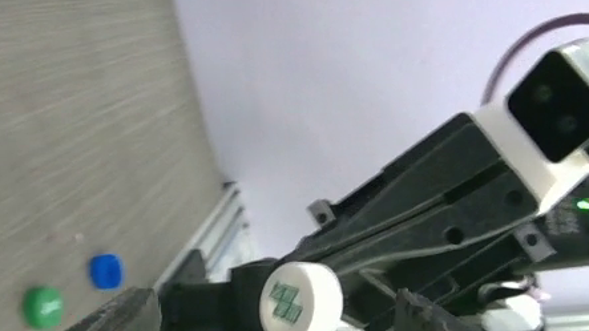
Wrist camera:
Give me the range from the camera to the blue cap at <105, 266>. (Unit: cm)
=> 44.6 cm
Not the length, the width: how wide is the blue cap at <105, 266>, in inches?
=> 1.1 in
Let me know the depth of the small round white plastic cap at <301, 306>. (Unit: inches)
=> 6.9 in
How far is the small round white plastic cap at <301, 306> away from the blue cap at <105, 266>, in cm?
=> 31.3 cm
